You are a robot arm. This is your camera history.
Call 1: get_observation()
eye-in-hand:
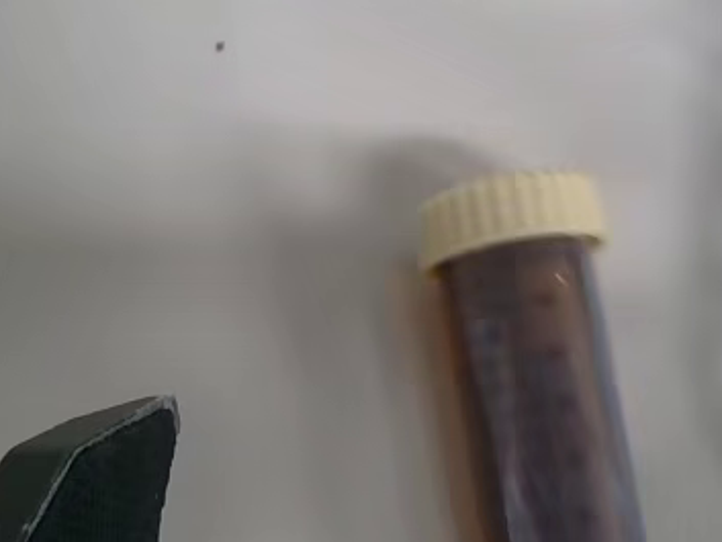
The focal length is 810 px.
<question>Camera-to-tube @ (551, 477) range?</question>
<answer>5.4 inches.</answer>
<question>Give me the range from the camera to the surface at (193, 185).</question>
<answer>6.0 inches.</answer>
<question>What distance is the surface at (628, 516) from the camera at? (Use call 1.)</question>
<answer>5.6 inches.</answer>
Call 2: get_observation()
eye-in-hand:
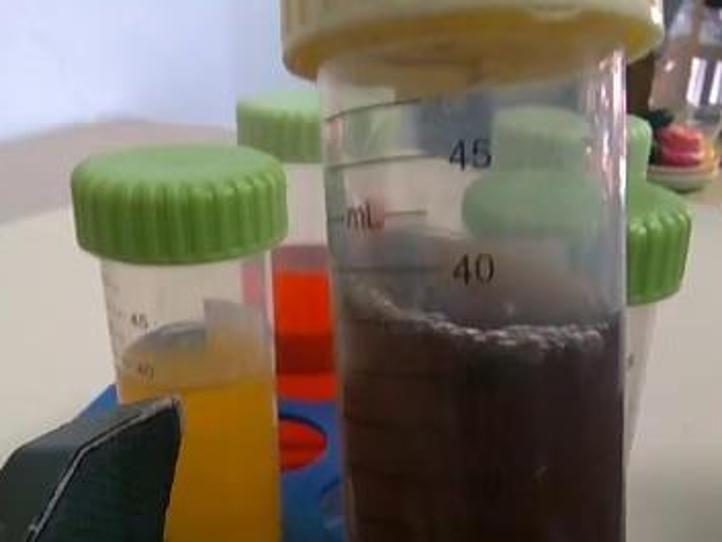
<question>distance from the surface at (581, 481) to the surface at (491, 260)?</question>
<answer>0.9 inches.</answer>
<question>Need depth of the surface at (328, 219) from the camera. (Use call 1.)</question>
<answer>6.3 inches.</answer>
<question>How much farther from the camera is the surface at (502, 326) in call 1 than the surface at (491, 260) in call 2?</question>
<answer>2.8 inches.</answer>
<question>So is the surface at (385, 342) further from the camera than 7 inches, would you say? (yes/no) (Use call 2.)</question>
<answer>No.</answer>
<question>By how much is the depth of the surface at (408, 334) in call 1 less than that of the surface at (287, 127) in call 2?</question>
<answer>1.1 inches.</answer>
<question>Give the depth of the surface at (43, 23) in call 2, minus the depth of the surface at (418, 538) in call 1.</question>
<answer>23.2 inches.</answer>
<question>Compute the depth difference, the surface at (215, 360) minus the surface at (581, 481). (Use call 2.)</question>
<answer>2.3 inches.</answer>
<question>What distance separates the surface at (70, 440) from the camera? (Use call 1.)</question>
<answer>3.0 inches.</answer>
